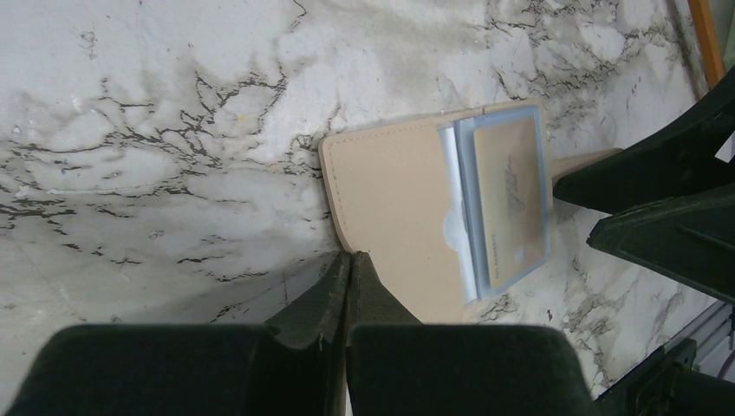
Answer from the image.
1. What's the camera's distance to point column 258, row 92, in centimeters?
13 centimeters.
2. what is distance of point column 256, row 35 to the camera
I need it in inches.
5 inches.
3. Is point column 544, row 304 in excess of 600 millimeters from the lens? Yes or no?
No.
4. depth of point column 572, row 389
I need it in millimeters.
31 millimeters.
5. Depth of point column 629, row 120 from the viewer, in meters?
0.32 meters.
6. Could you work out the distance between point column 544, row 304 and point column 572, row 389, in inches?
10 inches.
